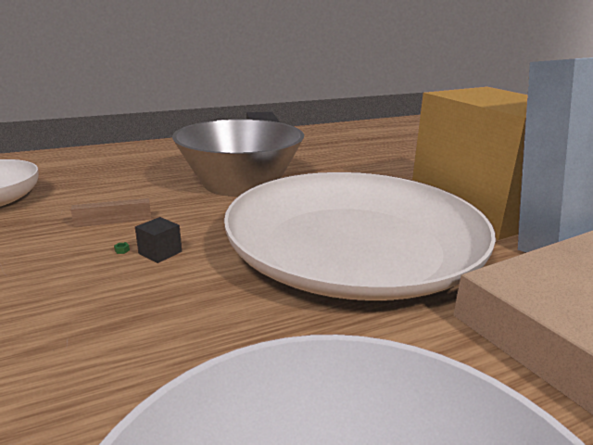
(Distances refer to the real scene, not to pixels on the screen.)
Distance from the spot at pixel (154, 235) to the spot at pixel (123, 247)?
1.4 inches

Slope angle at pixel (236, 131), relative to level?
63°

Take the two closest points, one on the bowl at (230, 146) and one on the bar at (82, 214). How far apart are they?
2.2 inches

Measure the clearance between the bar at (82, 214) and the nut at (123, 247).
1.9 inches

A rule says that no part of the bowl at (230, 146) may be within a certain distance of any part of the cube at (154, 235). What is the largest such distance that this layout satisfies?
3.3 inches

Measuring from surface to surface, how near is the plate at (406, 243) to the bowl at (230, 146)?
0.7 inches

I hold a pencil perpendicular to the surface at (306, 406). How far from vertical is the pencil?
60°

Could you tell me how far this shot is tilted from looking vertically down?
65°

